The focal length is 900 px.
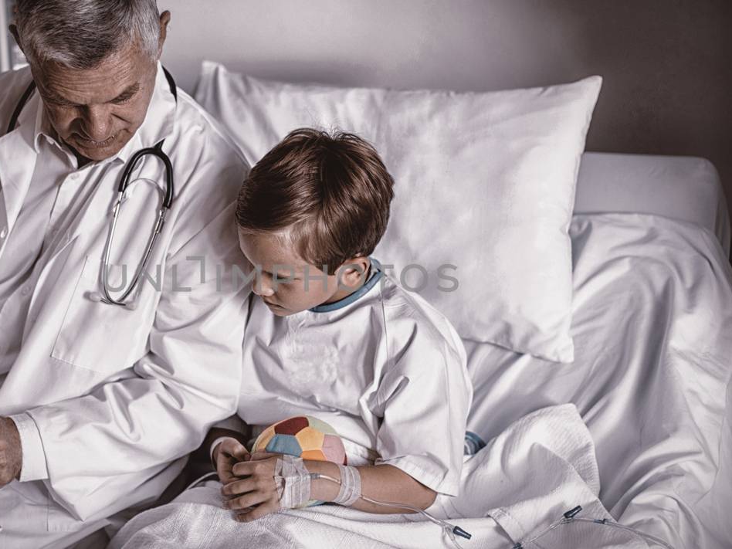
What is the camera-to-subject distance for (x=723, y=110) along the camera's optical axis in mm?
2085

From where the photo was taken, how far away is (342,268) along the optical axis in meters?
1.45

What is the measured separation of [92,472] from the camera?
141 cm

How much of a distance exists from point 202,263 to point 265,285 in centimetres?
15

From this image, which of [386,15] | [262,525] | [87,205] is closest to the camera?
[262,525]

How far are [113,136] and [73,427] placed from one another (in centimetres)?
48

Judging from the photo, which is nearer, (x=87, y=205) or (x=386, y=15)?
(x=87, y=205)

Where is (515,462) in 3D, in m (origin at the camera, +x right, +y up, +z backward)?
(0.24, -0.31, -1.53)

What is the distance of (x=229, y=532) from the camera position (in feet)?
4.14

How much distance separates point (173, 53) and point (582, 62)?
107cm

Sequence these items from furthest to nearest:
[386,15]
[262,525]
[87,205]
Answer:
[386,15], [87,205], [262,525]

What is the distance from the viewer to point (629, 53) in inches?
82.2

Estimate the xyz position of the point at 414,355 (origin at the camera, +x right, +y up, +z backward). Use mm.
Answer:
(73, -126, -1415)

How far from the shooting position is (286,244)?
4.46ft

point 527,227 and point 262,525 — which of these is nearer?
point 262,525

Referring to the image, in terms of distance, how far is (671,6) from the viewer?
6.70ft

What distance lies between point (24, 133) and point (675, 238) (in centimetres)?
127

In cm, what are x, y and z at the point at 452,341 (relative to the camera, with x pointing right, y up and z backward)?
(15, -12, -158)

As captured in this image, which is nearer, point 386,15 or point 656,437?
point 656,437

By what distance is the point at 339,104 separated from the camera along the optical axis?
190 cm

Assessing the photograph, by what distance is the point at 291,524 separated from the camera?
1.26 meters

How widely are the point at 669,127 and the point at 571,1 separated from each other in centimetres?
36

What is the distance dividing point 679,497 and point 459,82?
44.1 inches
